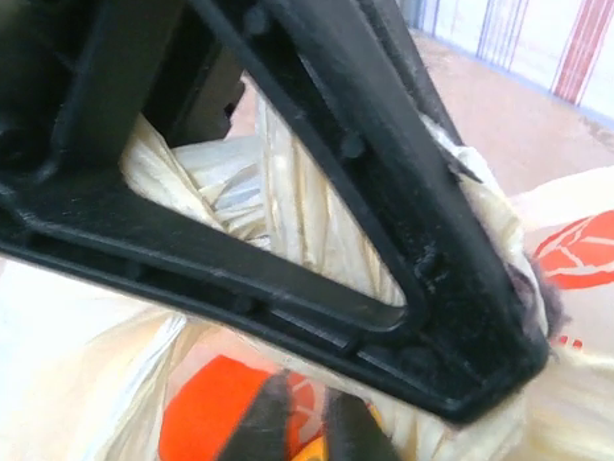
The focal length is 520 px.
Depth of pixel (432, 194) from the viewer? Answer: 0.052 m
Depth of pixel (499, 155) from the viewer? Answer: 0.508 m
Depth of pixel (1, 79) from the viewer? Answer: 0.061 m
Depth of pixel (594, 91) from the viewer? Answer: 0.584 m
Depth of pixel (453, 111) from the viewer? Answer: 0.572 m
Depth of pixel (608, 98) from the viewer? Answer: 0.573 m
